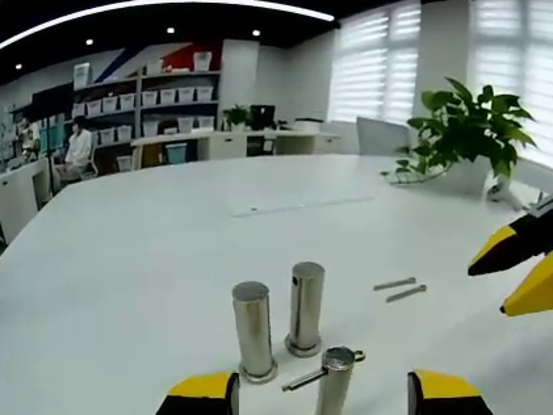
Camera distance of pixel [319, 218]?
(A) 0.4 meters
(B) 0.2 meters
A
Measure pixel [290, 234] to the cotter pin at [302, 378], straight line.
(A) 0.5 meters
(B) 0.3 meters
B
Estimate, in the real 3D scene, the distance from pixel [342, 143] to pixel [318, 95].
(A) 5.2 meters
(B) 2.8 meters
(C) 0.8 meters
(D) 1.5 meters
D
